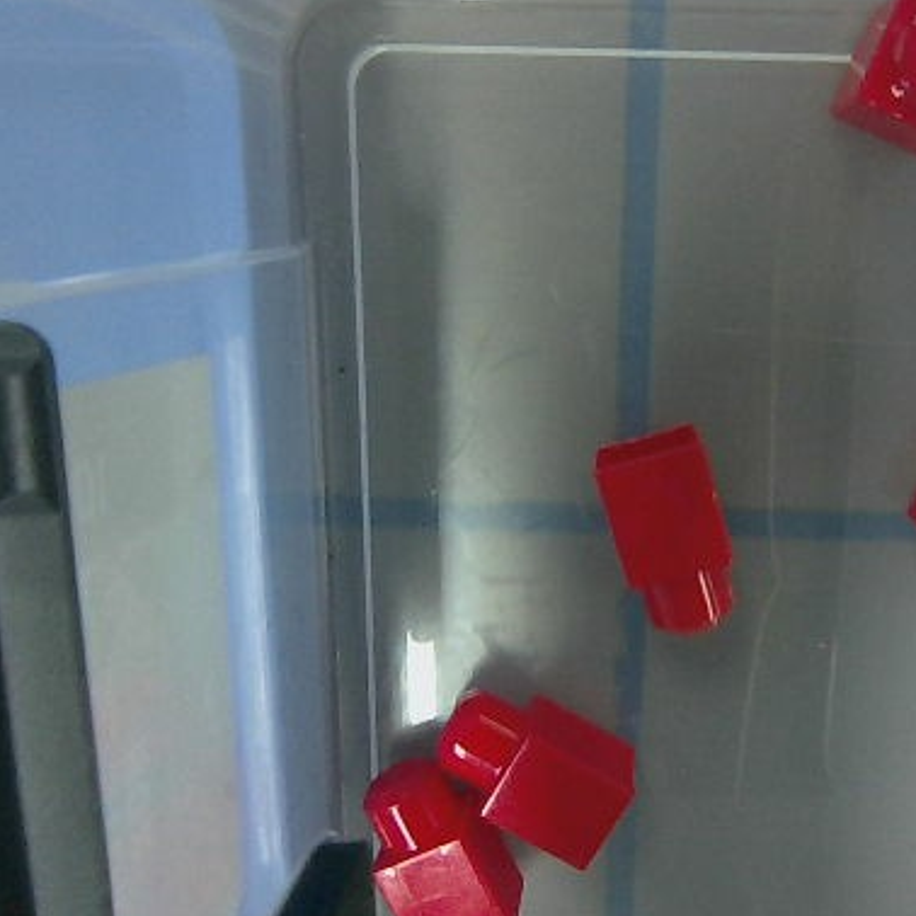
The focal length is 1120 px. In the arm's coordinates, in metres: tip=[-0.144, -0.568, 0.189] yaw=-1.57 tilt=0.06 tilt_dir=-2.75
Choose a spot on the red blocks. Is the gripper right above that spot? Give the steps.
Red blocks: pixel (665, 517)
Where the gripper would land: (657, 574)
Error right in the picture ≈ 0.002 m
Error up in the picture ≈ 0.017 m
Picture right, in the arm's axes = (cos(yaw), sin(yaw)) = (cos(-1.57), sin(-1.57)) = (0.001, -1.000)
Picture up, in the arm's axes = (-sin(yaw), cos(yaw)) = (1.000, 0.001)
Move = error right * picture right + error up * picture up = 0.002 * (0.001, -1.000) + 0.017 * (1.000, 0.001) = (0.017, -0.002) m
Goal = tip + move = (-0.144, -0.568) + (0.017, -0.002) = (-0.127, -0.570) m
Length of the move = sqrt(0.017^2 + (-0.002)^2) = 0.017 m
Lined up (within 0.02 m)? 0.017 < 0.02, so yes
